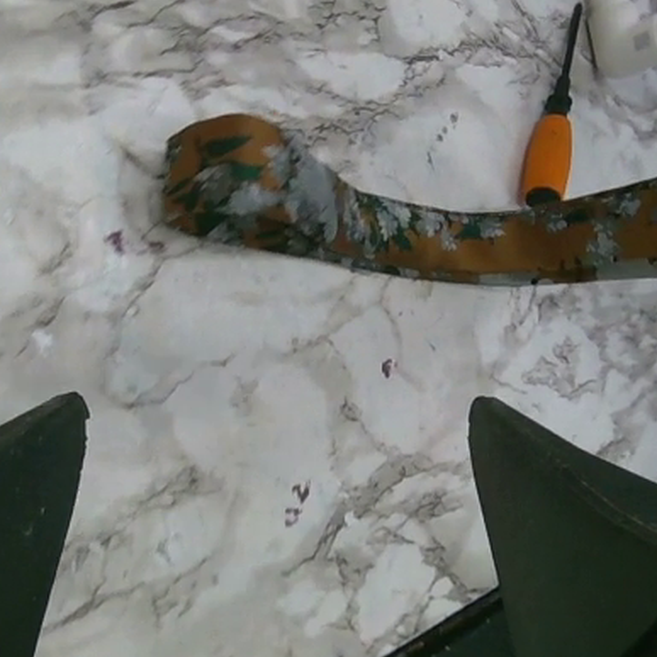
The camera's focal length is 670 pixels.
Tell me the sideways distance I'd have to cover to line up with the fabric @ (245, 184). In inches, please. Left by 0.5 inches.
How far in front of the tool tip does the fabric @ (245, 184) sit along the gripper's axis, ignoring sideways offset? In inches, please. Approx. 4.0 inches.
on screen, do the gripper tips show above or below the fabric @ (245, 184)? Below.
